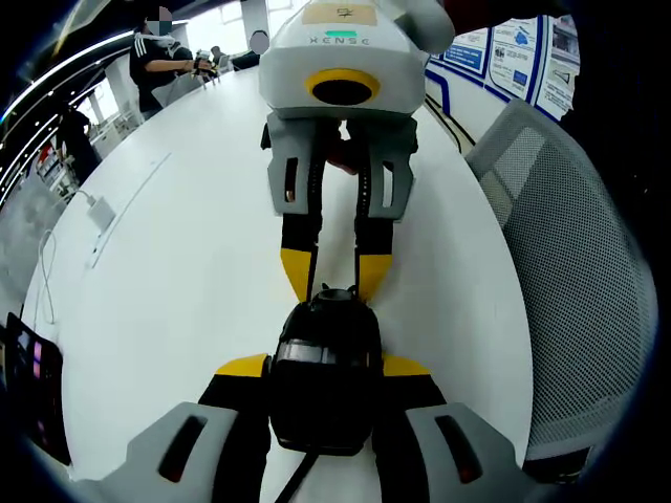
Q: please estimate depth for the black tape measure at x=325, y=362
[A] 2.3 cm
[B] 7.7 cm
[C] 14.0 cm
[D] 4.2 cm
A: B
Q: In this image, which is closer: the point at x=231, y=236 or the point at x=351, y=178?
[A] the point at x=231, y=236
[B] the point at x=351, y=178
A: A
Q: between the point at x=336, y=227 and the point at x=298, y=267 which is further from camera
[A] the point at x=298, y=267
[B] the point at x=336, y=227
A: B
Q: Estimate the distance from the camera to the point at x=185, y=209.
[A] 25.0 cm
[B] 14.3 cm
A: A
